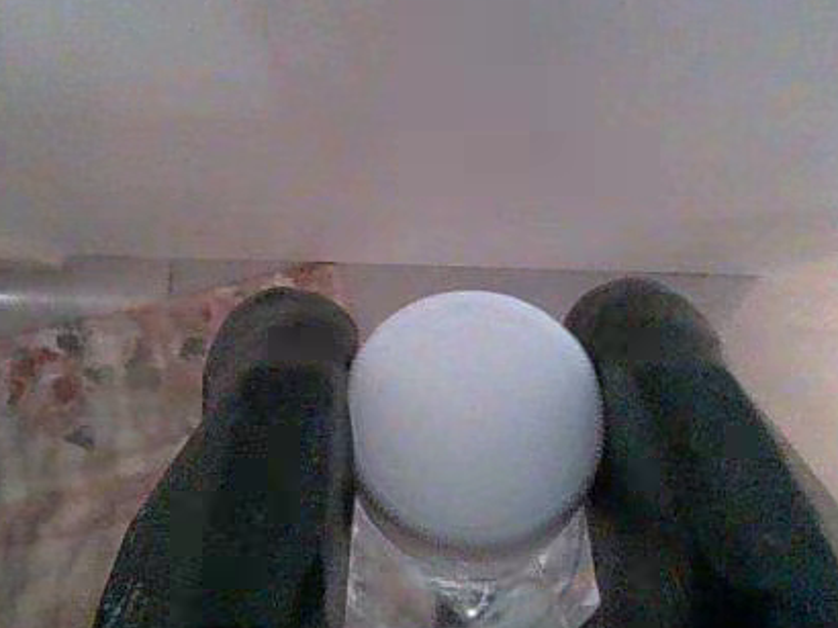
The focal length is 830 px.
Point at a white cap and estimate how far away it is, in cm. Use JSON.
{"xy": [473, 391], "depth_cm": 8.2}
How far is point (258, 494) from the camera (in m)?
0.062
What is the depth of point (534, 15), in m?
0.166
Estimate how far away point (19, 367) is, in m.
0.661
